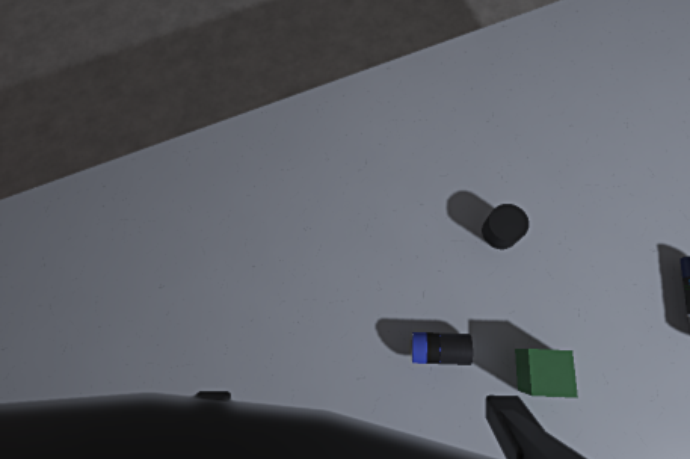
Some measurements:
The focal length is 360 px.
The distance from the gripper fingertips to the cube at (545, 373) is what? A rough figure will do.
9 inches
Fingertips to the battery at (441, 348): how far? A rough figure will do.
8 inches
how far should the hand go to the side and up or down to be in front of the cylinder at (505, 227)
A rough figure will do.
Right by 4 inches, up by 2 inches
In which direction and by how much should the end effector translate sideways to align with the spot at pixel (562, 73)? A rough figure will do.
Right by 8 inches
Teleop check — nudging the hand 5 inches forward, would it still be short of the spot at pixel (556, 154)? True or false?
True
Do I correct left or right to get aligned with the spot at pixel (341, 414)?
Left
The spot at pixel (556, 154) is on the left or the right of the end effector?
Right
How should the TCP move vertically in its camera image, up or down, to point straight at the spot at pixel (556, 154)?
Up
